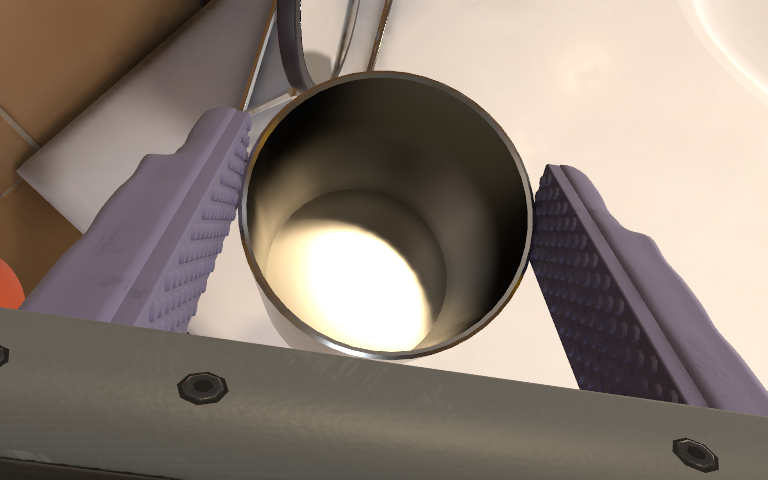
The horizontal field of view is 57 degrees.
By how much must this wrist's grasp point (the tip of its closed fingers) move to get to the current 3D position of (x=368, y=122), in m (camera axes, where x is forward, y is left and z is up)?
(0.030, 0.007, 0.020)

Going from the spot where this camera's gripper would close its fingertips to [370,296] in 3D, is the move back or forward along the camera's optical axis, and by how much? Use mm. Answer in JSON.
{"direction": "forward", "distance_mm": 85}

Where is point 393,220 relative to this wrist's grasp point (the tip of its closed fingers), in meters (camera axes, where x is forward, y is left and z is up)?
(0.093, -0.001, -0.008)

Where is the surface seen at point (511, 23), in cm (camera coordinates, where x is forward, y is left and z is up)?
(51.1, -9.3, 15.7)

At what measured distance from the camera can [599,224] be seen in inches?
5.91

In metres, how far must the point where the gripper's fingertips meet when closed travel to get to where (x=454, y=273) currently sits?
0.086

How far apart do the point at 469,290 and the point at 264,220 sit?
0.071m

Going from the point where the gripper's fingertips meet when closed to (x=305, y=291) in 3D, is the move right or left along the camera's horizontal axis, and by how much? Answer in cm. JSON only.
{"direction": "left", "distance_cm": 3.2}

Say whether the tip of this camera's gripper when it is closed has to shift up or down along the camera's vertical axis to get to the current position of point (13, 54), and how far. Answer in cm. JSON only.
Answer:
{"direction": "up", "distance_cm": 8.4}

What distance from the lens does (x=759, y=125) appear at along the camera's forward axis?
516 mm

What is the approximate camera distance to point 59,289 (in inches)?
3.76

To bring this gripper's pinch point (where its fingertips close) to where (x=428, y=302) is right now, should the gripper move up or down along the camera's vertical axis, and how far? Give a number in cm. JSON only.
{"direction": "down", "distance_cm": 4.0}

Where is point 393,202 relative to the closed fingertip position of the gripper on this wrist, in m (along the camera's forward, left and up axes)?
(0.095, -0.002, -0.001)

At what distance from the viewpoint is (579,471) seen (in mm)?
67

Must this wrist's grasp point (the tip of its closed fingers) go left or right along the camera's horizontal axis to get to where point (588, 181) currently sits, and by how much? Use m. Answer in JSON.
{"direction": "right", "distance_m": 0.049}

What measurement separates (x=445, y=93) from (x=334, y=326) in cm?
11.1

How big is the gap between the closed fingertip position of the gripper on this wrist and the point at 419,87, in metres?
0.027

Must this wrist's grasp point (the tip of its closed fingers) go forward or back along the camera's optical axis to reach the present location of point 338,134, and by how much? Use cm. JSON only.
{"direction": "forward", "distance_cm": 3.5}

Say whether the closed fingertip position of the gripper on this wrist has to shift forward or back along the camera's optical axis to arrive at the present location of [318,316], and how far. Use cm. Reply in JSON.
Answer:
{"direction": "forward", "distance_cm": 8.1}

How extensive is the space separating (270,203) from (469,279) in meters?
0.071
